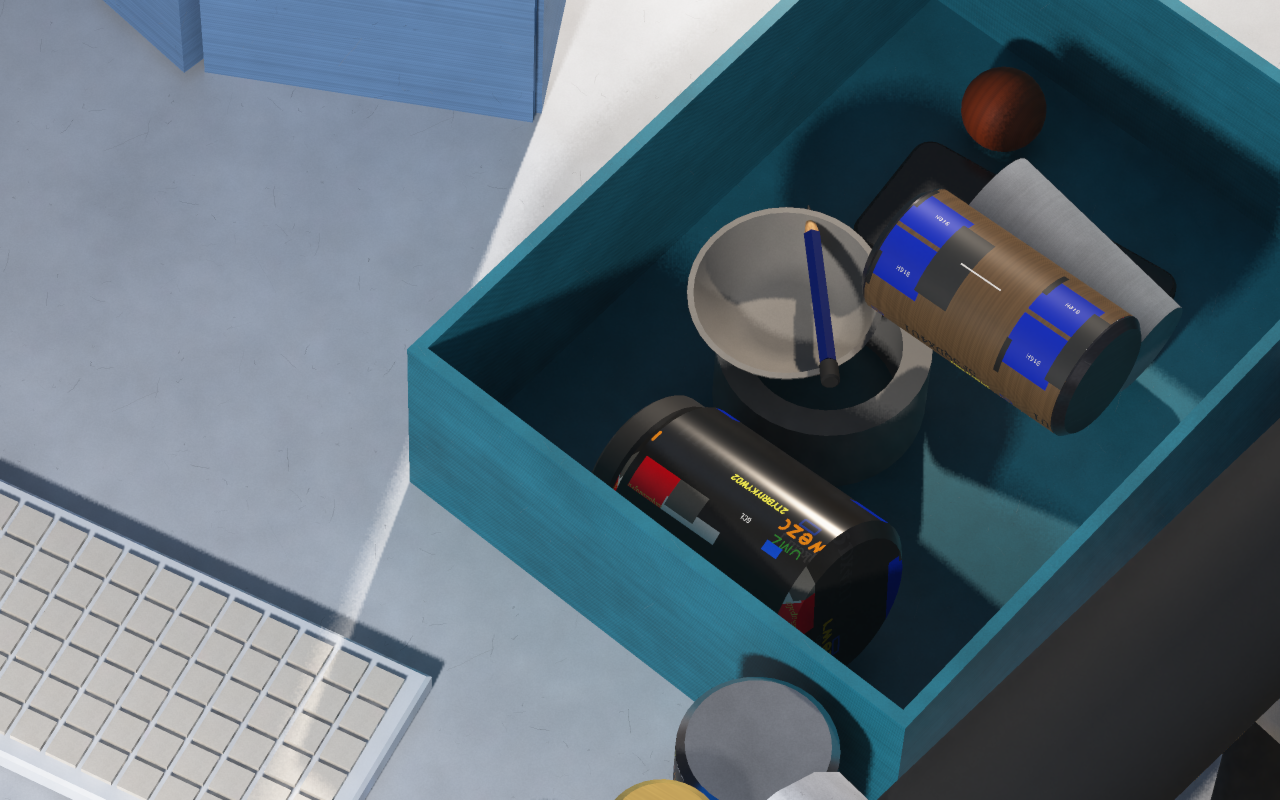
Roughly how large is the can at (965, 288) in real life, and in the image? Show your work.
Actual size ≈ 13.4 cm
Edge pixels: (882, 232), (1118, 391)
Apparent size = √((1118 - 882)² + (391 - 232)²) = 285 px
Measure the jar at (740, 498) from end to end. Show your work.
Actual size ≈ 15.1 cm
Edge pixels: (632, 416), (889, 611)
Apparent size = √((889 - 632)² + (611 - 416)²) = 323 px
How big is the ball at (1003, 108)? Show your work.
Actual size ≈ 4.2 cm
Edge pixels: (990, 149), (1017, 69)
Apparent size = √((1017 - 990)² + (149 - 69)²) = 84 px
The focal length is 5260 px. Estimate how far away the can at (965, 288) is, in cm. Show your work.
Depth = focal length × actual size / apparent size = 5260 × 13.4 / 285 = 247.3 cm
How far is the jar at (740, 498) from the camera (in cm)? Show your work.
Depth = focal length × actual size / apparent size = 5260 × 15.1 / 323 = 245.9 cm
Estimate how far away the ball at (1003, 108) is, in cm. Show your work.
Depth = focal length × actual size / apparent size = 5260 × 4.2 / 84 = 263.0 cm
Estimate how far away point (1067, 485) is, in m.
2.55
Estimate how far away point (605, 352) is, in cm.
258.7
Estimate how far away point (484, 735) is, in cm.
247.6
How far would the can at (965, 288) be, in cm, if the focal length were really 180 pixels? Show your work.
Depth = focal length × actual size / apparent size = 180 × 13.4 / 285 = 8.5 cm
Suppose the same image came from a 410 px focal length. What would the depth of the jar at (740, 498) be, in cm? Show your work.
Depth = focal length × actual size / apparent size = 410 × 15.1 / 323 = 19.2 cm
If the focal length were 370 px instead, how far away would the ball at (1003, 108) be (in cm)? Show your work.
Depth = focal length × actual size / apparent size = 370 × 4.2 / 84 = 18.5 cm
